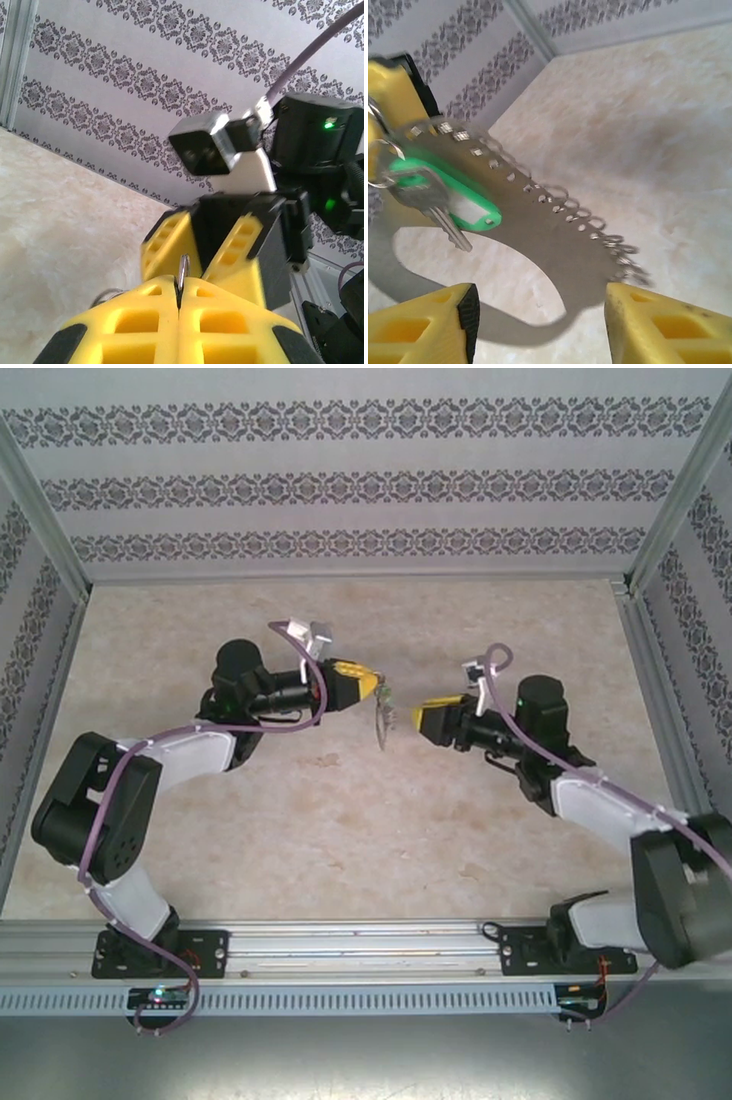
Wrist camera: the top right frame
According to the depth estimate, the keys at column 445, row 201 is 12cm from the camera.
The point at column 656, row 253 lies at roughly 28cm from the camera.
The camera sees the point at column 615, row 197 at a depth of 35cm.
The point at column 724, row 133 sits 32cm from the camera.
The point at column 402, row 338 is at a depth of 7cm.
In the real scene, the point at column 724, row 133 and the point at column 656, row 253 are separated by 15cm, point to point.
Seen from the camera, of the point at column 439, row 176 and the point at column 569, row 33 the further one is the point at column 569, row 33.
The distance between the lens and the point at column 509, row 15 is 77cm.
